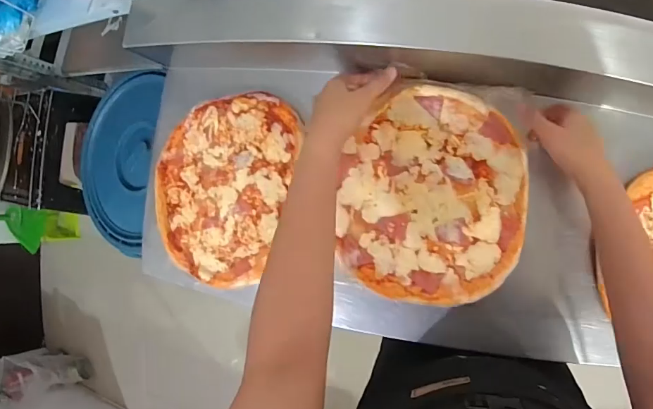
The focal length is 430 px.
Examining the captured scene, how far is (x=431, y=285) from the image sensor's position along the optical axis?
0.47 metres

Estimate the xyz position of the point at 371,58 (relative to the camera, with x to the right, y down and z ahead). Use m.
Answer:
(0.046, -0.165, 0.468)

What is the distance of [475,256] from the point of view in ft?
1.51

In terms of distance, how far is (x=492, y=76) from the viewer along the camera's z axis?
0.45 metres

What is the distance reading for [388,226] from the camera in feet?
1.63

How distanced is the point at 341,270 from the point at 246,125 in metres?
0.23

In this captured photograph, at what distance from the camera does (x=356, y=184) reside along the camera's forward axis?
507 millimetres

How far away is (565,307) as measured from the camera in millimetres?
451

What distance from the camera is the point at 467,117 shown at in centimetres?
45.1

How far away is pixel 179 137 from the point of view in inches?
23.40

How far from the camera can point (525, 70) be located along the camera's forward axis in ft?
1.42

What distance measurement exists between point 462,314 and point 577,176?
0.23m

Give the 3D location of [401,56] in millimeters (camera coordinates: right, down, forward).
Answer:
(79, -166, 459)

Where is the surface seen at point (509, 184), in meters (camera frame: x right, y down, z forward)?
(0.203, -0.023, 0.452)
